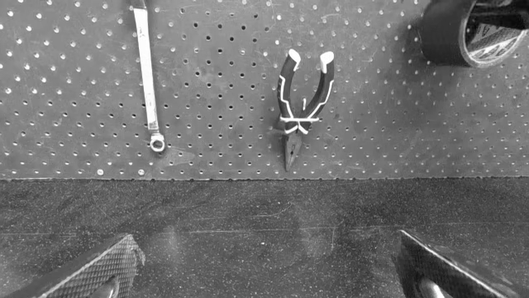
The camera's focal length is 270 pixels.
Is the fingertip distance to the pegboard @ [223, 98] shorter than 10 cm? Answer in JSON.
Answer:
{"estimate": false}
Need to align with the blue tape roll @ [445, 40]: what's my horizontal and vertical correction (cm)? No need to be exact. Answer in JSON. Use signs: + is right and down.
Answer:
{"right_cm": 18, "down_cm": -5}
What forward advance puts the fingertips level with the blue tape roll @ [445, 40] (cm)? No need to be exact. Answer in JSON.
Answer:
{"estimate_cm": 25}
